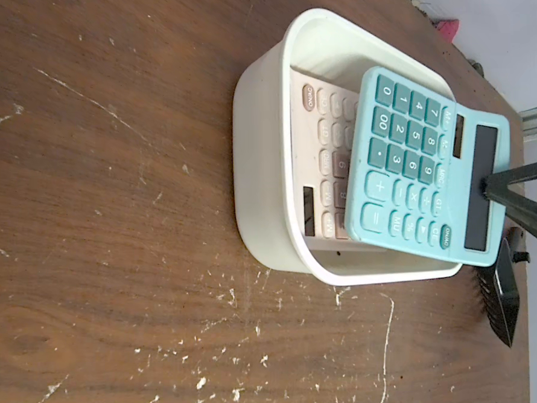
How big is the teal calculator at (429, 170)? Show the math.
Actual span: about 11.5 cm
Endpoints: (418, 254), (440, 94)
Span in pixels = sqrt((440 - 418)^2 + (254 - 94)^2) = 162 px
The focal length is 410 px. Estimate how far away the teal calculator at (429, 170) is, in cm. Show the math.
Distance = focal length * actual span / span in pixels = 410 * 11.5 / 162 = 29.1 cm
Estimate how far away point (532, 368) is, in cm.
67.7
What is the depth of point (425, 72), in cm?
33.6
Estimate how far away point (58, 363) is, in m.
0.20
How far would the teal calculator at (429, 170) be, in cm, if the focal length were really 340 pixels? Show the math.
Distance = focal length * actual span / span in pixels = 340 * 11.5 / 162 = 24.1 cm
